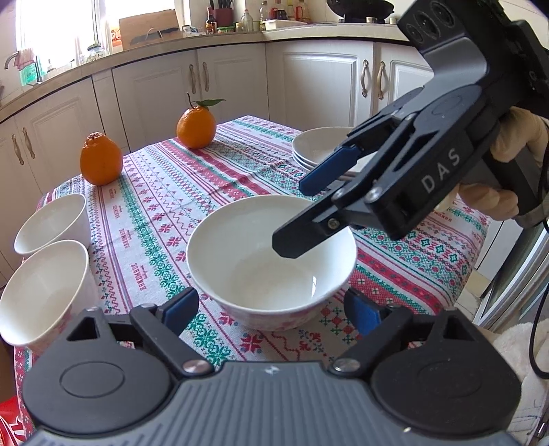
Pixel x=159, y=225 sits 27.3 centimetres from the camera.
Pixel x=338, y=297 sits 18.9 centimetres from the camera.
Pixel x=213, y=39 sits 85.9 centimetres from the camera.
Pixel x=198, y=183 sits 34.3 centimetres from the camera.
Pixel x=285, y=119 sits 122.2 centimetres from the camera.
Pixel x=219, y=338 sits 16.8 centimetres from the camera.
